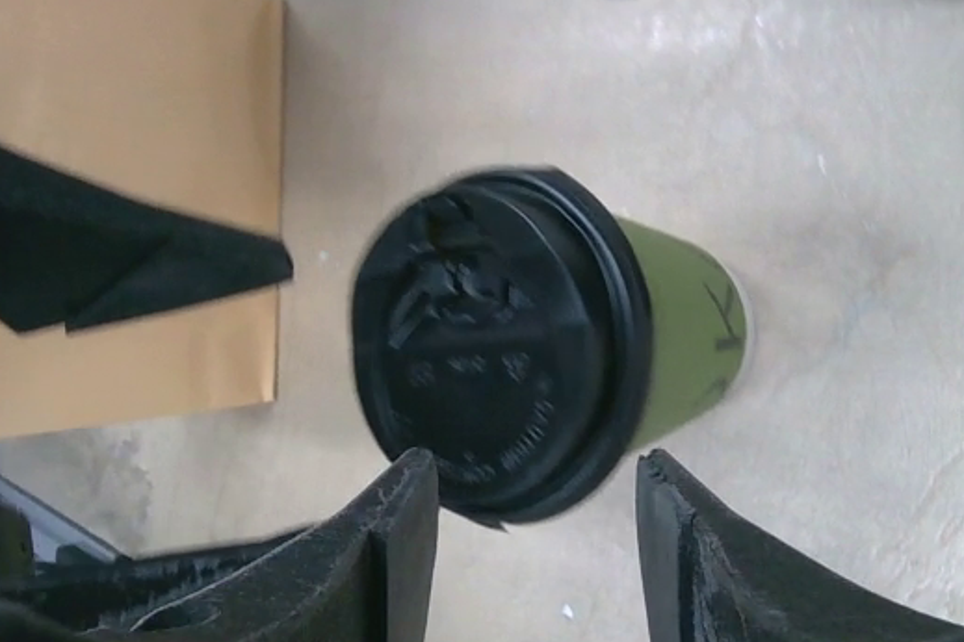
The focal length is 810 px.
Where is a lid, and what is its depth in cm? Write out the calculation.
Position in the image: (498, 284)
Edges: (490, 173), (514, 521)
Apparent span = √((514 - 490)² + (521 - 173)²) = 349 px
Actual span ≈ 8.5 cm
Depth = focal length × actual span / apparent span = 810 × 8.5 / 349 = 19.7 cm
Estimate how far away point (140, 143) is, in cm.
35.4
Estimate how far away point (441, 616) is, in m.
0.38
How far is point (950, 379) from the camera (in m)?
0.24
